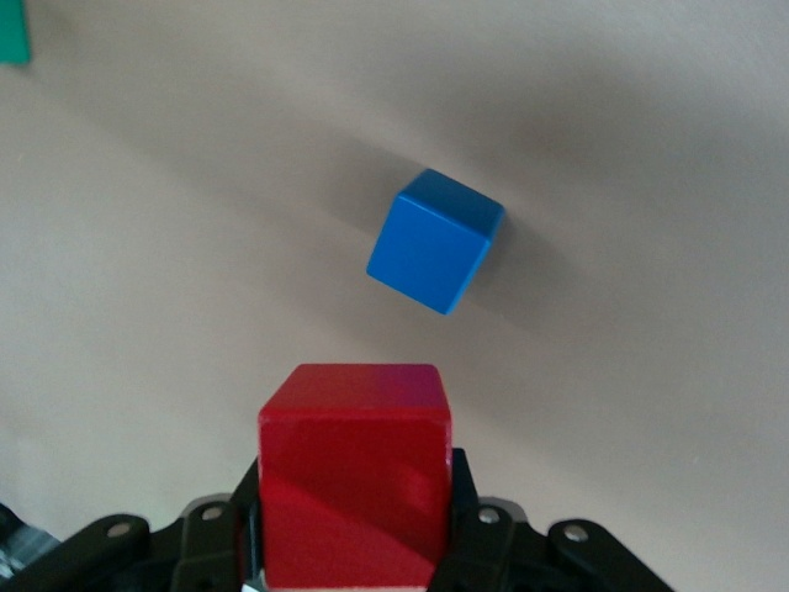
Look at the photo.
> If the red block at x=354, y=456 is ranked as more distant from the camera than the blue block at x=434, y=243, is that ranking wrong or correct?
wrong
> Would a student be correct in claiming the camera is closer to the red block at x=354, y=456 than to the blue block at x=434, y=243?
yes
